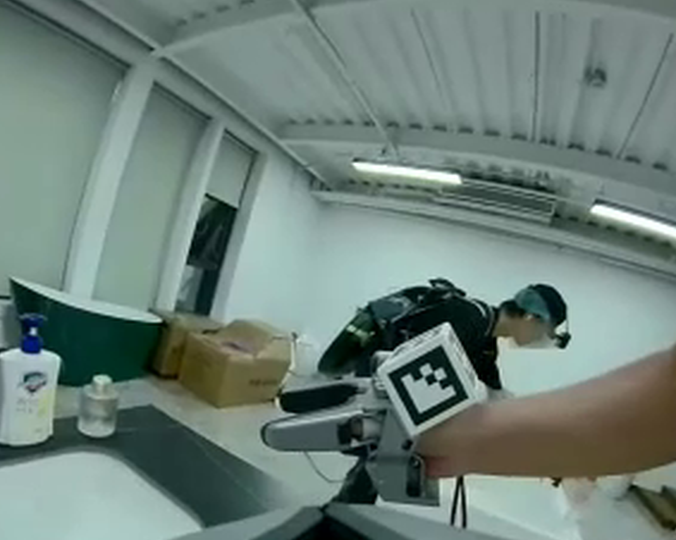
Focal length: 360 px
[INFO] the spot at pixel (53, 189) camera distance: 97 in
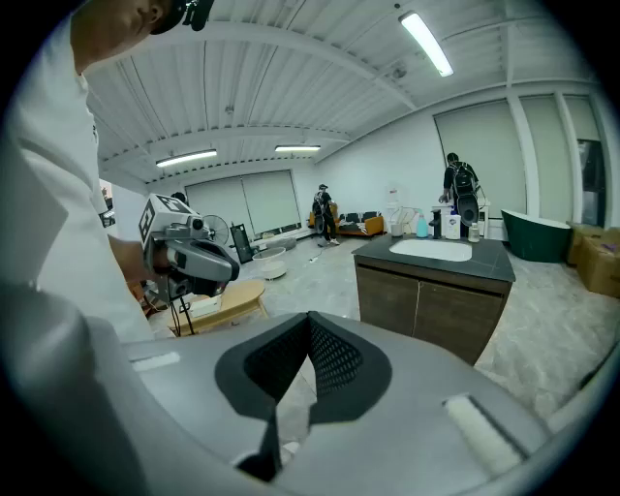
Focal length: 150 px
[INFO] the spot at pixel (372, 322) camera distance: 36 in
